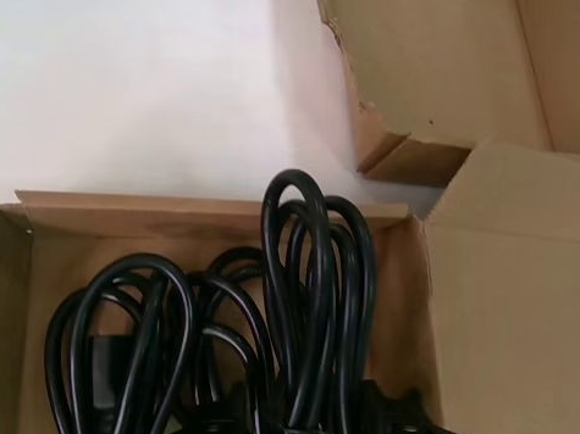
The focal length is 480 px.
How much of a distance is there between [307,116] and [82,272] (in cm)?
16.1

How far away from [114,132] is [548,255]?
0.256 meters

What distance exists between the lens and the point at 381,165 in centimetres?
28.2

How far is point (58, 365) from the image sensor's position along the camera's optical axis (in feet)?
0.653

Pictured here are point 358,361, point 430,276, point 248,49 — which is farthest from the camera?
point 248,49

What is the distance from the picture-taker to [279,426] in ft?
0.598

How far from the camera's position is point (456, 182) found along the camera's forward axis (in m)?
0.246

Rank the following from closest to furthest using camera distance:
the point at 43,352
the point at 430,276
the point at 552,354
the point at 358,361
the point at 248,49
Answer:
the point at 358,361 < the point at 43,352 < the point at 430,276 < the point at 552,354 < the point at 248,49

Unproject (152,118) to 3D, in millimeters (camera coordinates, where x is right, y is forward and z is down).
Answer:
(-77, 265, -54)

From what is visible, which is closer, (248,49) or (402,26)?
(248,49)

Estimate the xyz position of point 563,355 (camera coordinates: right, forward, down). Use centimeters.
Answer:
(15.1, 26.2, 7.7)

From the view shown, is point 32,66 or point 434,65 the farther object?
point 434,65

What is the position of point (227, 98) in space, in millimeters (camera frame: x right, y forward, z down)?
(-37, 286, -71)

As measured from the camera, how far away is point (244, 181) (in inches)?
10.76

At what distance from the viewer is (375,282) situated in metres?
0.183

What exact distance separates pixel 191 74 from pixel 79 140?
7.5 cm

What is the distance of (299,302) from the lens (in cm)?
20.2

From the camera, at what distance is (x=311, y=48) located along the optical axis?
319 mm

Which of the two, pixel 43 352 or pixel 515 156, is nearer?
pixel 43 352

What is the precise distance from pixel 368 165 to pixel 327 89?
6.2 centimetres

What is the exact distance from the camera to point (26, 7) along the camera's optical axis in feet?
0.852

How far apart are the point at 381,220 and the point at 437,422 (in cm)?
9.8

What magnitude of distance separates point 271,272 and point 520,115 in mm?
266
